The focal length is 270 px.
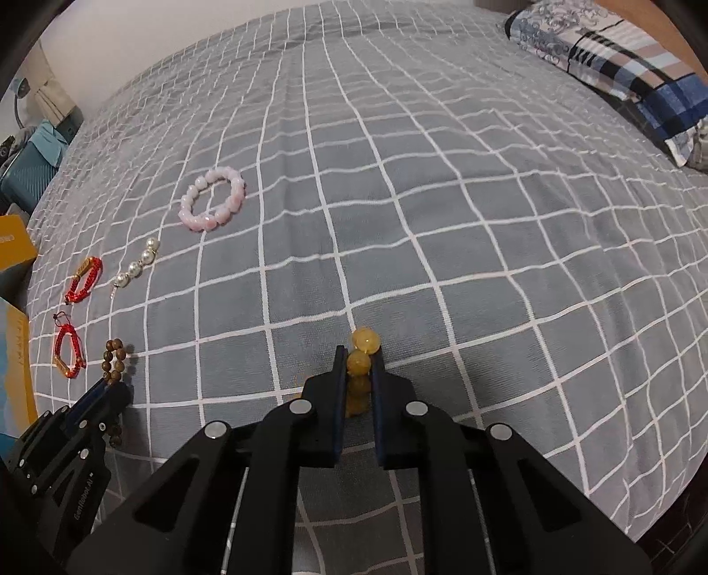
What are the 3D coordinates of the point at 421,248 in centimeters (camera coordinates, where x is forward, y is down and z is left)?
(15.8, -2.3, -3.5)

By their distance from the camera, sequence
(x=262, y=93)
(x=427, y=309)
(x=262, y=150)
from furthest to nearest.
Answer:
1. (x=262, y=93)
2. (x=262, y=150)
3. (x=427, y=309)

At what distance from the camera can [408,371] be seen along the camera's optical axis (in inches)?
5.05

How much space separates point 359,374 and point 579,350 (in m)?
0.127

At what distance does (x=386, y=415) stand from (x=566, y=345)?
0.121 meters

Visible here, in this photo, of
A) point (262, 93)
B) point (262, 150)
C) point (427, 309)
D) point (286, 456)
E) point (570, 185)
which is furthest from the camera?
point (262, 93)

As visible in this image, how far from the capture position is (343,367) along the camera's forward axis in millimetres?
97

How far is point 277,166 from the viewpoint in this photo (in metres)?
0.200

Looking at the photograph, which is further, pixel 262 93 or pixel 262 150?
pixel 262 93

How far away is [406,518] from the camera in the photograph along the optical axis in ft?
0.314

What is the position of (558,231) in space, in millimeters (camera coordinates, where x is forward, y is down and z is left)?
(156, -41, -141)

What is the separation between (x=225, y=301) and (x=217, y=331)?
0.019 m

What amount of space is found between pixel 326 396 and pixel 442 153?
0.637 ft

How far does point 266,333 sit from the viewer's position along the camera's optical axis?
14.2 centimetres

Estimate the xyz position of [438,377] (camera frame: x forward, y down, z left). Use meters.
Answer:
(0.125, 0.044, -0.038)

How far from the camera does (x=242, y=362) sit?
135 mm

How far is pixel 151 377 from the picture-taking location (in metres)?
0.132

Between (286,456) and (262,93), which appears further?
(262,93)

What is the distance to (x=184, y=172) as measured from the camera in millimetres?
222

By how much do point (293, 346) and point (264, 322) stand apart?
0.022 m

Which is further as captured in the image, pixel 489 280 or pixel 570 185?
pixel 570 185

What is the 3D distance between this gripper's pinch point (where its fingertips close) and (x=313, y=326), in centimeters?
3.3

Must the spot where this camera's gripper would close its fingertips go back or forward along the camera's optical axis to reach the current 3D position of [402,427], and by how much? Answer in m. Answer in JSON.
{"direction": "back", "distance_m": 0.062}

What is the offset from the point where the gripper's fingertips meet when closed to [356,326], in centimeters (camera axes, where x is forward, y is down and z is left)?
(1.1, -1.7, 0.4)

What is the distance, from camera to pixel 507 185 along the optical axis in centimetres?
17.2

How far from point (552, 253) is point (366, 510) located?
0.620 ft

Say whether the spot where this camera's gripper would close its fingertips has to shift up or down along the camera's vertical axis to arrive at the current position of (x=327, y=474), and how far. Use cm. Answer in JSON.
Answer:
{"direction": "down", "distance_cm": 5.3}
